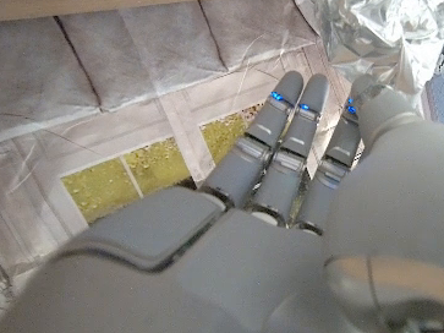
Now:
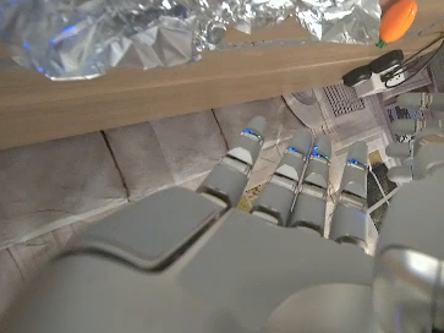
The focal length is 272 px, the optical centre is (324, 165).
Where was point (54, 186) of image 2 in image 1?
[4, 85]
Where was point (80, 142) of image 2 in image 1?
[28, 30]
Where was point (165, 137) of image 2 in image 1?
[140, 33]
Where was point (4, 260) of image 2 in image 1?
out of view
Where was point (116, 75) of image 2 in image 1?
out of view
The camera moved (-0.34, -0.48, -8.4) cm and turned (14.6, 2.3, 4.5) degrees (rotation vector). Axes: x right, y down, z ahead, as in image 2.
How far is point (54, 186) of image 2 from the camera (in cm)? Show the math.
Same point in image 1: (4, 85)
Lens distortion: small, but non-square pixels can throw off triangulation
Depth by eye ≈ 41.9 cm
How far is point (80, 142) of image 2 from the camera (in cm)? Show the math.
Same point in image 1: (28, 30)
Lens distortion: small, but non-square pixels can throw off triangulation
Depth by eye ≈ 44.1 cm
